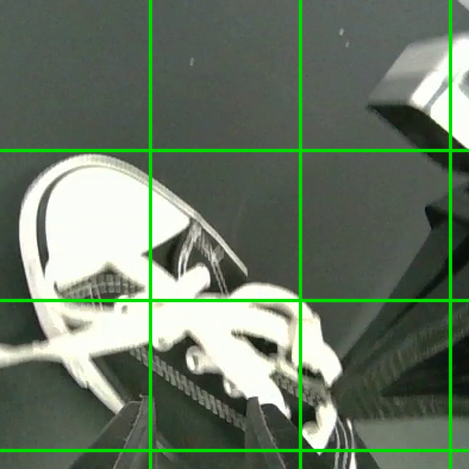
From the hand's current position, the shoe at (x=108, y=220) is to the left.
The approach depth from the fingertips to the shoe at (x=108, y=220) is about 4 inches.
